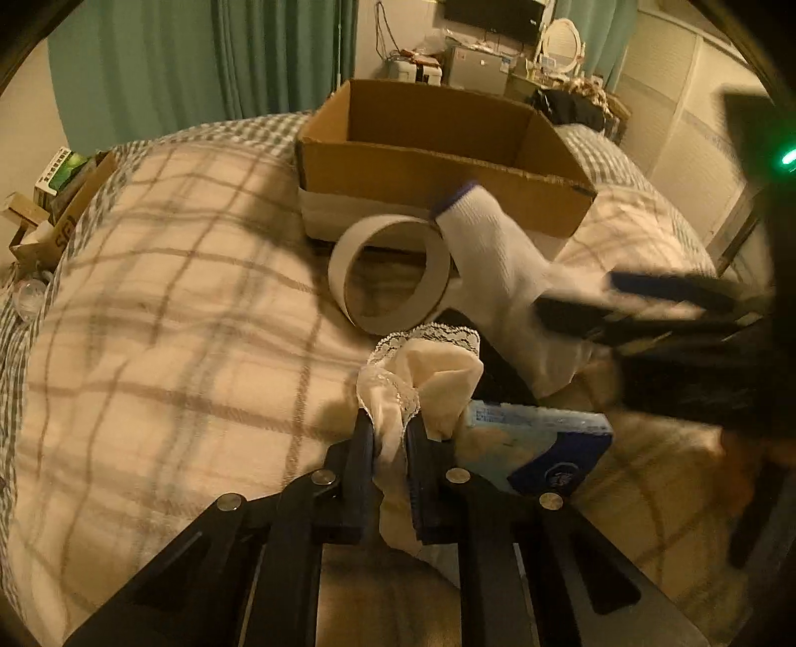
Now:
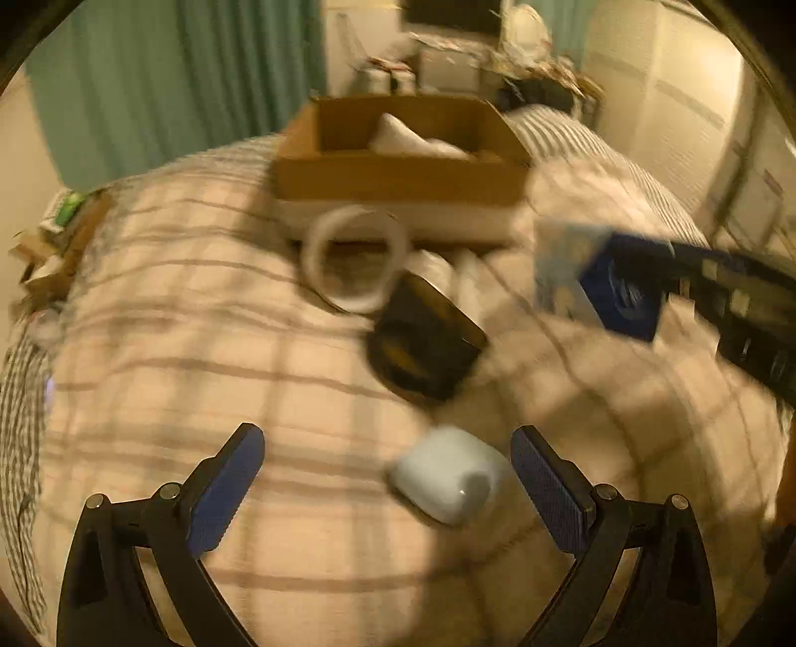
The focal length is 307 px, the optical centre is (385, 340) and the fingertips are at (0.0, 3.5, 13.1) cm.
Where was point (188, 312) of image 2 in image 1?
[182, 320]
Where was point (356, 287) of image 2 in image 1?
[379, 303]
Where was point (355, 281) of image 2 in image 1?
[378, 296]
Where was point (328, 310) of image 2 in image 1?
[348, 331]
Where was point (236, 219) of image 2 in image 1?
[248, 204]
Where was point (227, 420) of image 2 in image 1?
[227, 482]
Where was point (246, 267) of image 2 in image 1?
[256, 267]
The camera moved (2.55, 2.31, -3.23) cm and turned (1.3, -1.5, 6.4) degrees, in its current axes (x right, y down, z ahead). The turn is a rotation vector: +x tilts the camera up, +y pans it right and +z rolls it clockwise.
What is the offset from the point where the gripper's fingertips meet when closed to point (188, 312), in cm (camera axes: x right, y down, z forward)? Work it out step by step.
In image 1: (182, 320)
Lens distortion: too large to triangulate
Estimated depth ~ 17.6 cm
Right of the camera ~ -13.3 cm
Down from the camera ~ -1.9 cm
From the fingertips = (right, down, depth) - fingertips = (-13.3, -1.9, 17.6) - (0.0, 3.5, 13.1) = (-13.3, -5.4, 4.5) cm
Between the fingers? no
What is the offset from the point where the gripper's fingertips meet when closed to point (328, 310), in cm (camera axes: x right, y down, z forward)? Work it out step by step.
In image 1: (348, 331)
Lens distortion: small
With the camera's turn undone = (348, 331) rotated by (-1.3, 1.5, -6.4) degrees = (356, 342)
Disparity in y = 342 - 310 = 32 px
Pixels from centre = 342 - 340 = 2 px
Depth = (focal length * move down - pixels from centre * move ahead) / disparity = (307 * 2.31 - 2 * (-3.23)) / 32 = (709.17 - (-6.46)) / 32 = 715.63 / 32 = 22.4 cm
Right of the camera ~ -4.3 cm
Down from the camera ~ -2.2 cm
From the fingertips = (right, down, depth) - fingertips = (-4.3, -2.2, 22.4) - (0.0, 3.5, 13.1) = (-4.3, -5.7, 9.3) cm
Between the fingers? no
